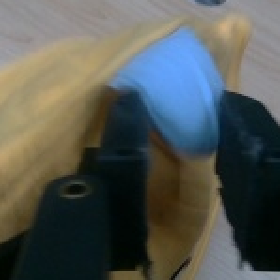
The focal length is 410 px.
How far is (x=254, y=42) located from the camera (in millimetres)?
360

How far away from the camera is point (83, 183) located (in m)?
0.07

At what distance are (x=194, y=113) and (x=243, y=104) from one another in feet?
0.05

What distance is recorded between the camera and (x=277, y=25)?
1.241 ft

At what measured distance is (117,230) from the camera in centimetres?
7.9

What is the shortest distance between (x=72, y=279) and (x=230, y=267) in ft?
0.71

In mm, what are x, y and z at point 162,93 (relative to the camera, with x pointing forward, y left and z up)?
(113, -6, 13)

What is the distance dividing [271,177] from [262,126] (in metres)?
0.01

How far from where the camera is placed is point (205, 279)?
0.25 m

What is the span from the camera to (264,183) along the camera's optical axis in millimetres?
77

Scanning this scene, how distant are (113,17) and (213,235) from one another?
19.5 cm

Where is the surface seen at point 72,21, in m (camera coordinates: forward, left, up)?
(0.329, 0.055, 0.097)

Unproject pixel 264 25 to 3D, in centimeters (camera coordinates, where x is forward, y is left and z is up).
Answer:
(37.5, -11.6, 10.8)

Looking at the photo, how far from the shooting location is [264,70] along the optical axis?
1.128ft

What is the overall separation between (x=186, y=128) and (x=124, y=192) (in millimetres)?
39

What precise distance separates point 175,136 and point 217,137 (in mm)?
11

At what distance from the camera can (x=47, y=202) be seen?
0.224 ft

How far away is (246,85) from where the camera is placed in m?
0.33
